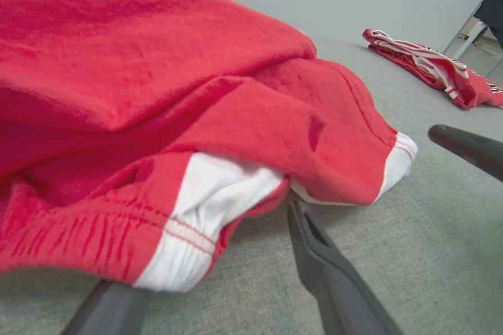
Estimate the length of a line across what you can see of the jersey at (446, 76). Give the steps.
Actual span ≈ 21.3 cm
Edge pixels: (371, 28), (495, 107)
Span in the image = √((495 − 371)² + (107 − 28)²) = 147 px
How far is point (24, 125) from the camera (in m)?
0.092
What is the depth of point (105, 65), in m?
0.096
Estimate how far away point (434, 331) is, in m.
0.132
